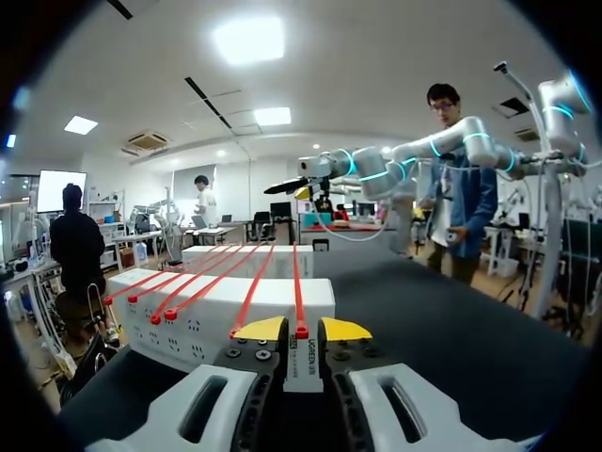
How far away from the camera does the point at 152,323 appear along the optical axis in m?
0.11

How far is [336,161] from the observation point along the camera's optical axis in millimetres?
616

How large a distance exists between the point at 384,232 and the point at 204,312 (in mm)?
1954

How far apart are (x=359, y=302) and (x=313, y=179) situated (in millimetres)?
372

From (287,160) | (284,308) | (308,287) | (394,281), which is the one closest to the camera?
(284,308)

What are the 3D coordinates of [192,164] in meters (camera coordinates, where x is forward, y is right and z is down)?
(4.738, -3.196, -1.938)

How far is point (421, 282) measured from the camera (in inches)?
17.43

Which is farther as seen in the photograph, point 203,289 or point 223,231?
point 223,231

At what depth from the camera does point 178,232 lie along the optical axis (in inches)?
101.27

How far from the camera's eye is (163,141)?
3.01 metres

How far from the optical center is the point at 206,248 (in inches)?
15.63

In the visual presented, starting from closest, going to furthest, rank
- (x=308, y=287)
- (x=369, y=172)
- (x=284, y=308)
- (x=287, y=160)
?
(x=284, y=308), (x=308, y=287), (x=369, y=172), (x=287, y=160)

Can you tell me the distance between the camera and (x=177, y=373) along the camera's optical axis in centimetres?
15.6

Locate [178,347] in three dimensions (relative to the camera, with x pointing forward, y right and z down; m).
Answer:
(0.156, -0.137, 0.123)

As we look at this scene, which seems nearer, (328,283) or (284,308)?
(284,308)

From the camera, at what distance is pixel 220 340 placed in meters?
0.15

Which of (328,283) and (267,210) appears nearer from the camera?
(328,283)

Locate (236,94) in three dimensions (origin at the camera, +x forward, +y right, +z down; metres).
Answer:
(2.133, -0.947, -1.898)

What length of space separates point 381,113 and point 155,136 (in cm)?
417.2

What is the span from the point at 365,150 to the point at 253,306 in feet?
1.93

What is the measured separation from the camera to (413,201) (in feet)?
7.82

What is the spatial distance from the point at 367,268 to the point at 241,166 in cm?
530.2

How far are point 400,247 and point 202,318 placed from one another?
2.73m
